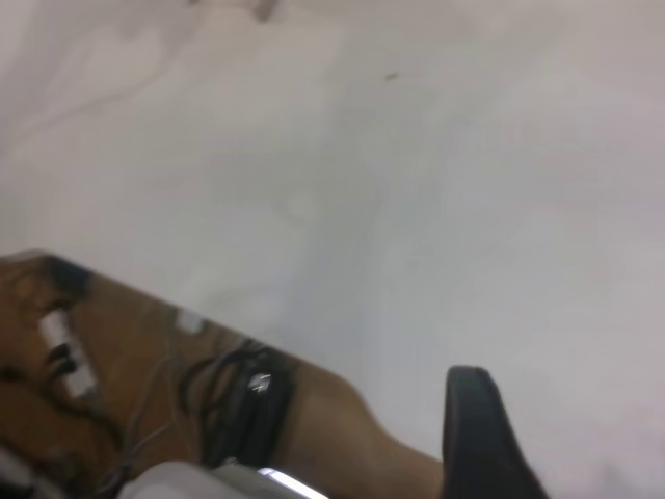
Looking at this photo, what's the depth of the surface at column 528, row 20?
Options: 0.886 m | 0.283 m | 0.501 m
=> 0.501 m
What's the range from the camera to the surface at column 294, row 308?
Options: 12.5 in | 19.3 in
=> 19.3 in
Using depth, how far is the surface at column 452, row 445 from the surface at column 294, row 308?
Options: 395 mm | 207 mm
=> 395 mm
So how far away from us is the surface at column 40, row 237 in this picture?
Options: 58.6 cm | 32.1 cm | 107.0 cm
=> 58.6 cm
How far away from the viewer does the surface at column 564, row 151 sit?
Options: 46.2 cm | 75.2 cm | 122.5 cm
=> 46.2 cm
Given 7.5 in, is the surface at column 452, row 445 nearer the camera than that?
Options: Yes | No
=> Yes
